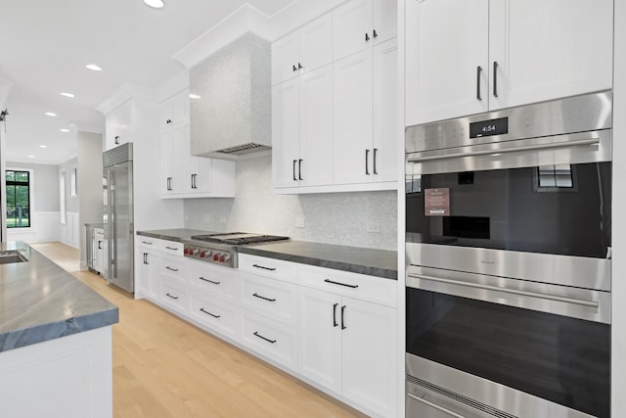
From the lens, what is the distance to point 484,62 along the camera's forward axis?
1401 mm

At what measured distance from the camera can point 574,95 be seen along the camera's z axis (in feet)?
3.91

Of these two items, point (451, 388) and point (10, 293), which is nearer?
point (10, 293)

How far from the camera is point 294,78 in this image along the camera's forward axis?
2.70 m

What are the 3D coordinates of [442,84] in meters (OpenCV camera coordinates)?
(0.60, -0.57, 1.52)

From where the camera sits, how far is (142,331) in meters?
3.33

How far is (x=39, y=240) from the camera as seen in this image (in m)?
11.2

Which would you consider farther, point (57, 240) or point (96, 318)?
point (57, 240)

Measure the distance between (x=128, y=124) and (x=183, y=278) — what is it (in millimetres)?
2386

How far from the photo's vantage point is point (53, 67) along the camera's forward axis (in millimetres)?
3635

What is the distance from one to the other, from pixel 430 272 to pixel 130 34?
325 cm

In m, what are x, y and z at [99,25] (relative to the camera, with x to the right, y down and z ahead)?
(-1.85, -1.59, 2.86)

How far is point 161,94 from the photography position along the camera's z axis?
14.5 ft

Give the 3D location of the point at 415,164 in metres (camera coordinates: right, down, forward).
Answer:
(0.50, -0.22, 1.61)

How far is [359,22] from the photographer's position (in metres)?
2.25

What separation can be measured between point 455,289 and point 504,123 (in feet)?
2.42

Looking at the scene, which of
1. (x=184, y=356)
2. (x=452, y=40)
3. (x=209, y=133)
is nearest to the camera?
(x=452, y=40)

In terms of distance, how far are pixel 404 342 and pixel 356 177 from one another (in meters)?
1.10

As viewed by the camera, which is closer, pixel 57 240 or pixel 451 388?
pixel 451 388

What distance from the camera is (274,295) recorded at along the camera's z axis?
7.95 feet

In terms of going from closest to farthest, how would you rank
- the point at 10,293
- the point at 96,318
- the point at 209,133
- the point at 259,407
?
the point at 96,318, the point at 10,293, the point at 259,407, the point at 209,133

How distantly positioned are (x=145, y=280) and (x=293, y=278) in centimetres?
295

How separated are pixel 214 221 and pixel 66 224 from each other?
30.1 feet
